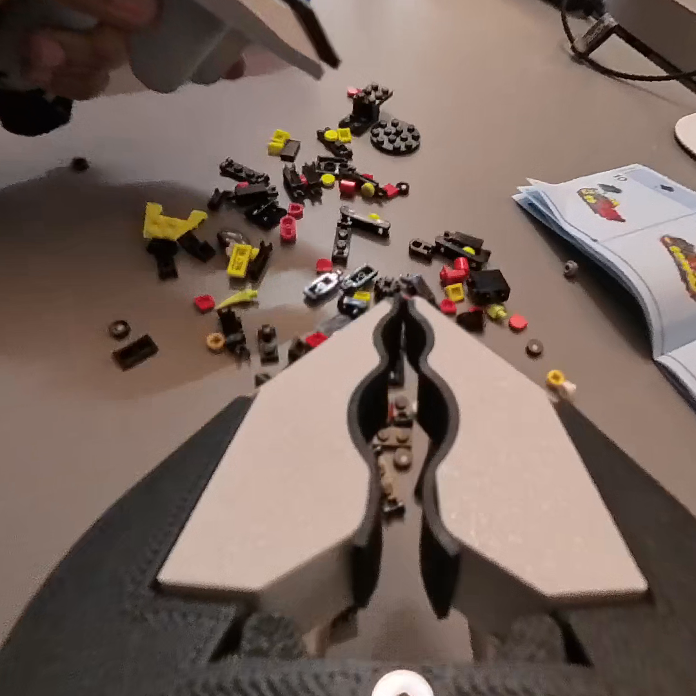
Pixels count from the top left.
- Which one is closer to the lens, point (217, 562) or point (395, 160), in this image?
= point (217, 562)
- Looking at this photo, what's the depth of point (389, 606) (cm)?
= 18.0
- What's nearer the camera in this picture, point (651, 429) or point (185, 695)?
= point (185, 695)
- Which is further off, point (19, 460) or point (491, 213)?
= point (491, 213)
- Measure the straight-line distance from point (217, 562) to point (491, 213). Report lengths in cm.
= 26.9
